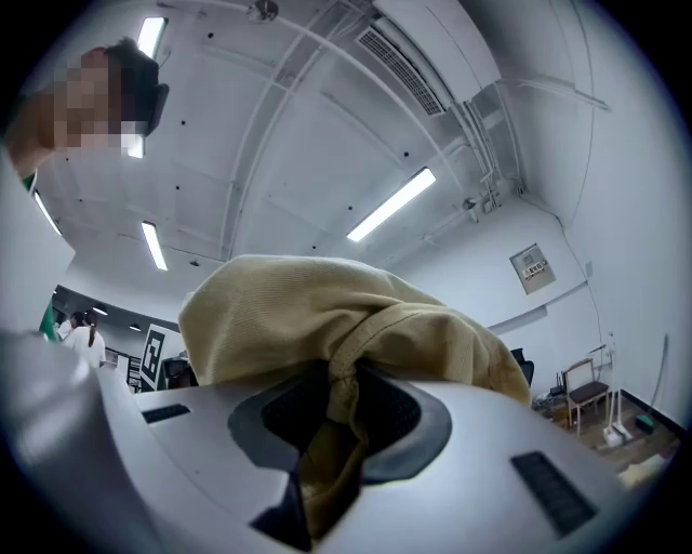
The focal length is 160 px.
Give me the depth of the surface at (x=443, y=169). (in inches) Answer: 65.2 inches.
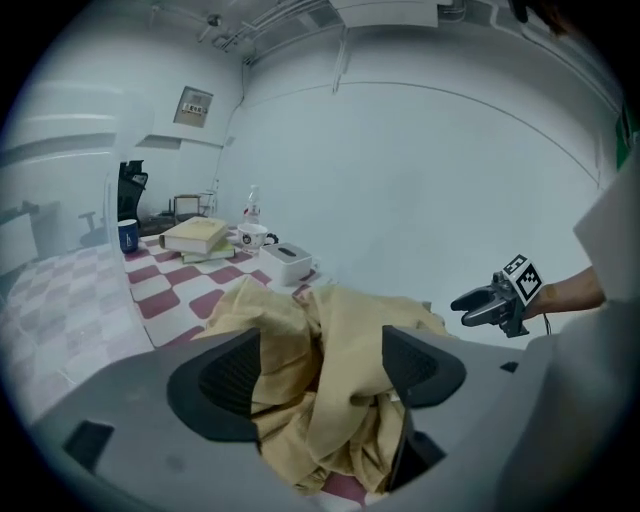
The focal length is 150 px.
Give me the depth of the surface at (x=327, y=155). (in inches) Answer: 47.7 inches.
